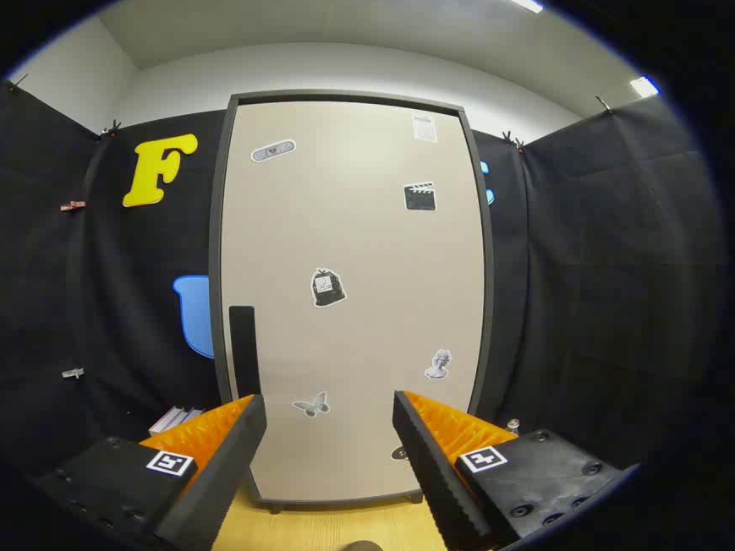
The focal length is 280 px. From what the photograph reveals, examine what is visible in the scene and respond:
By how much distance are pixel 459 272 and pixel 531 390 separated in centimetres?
103.7

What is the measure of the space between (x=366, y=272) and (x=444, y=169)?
0.205m

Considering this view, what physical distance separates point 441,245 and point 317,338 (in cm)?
20.6

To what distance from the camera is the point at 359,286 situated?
0.332 meters

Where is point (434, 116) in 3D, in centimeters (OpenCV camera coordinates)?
(11.7, -29.2, 36.8)

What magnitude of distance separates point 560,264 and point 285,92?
113.4 cm

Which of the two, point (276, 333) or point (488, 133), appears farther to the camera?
point (488, 133)

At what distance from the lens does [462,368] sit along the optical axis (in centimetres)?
35.7

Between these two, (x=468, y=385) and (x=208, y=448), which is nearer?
(x=208, y=448)

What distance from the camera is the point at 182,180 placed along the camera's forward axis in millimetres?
742

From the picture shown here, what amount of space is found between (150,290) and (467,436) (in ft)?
3.079

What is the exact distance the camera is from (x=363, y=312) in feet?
1.089

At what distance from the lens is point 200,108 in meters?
0.806

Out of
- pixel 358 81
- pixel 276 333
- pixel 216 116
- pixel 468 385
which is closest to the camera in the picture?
pixel 276 333

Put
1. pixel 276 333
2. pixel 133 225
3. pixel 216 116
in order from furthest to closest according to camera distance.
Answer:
pixel 216 116 > pixel 133 225 > pixel 276 333

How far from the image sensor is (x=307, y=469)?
31.9cm

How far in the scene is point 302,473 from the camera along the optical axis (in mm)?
318

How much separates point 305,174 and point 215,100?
1037mm

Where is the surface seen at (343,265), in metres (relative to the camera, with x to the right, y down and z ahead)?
(-0.028, -0.013, 0.329)

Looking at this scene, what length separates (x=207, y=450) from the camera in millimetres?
71

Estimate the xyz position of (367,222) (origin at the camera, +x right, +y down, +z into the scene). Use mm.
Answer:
(1, -74, 335)

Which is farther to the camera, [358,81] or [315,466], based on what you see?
[358,81]

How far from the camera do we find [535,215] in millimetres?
1054
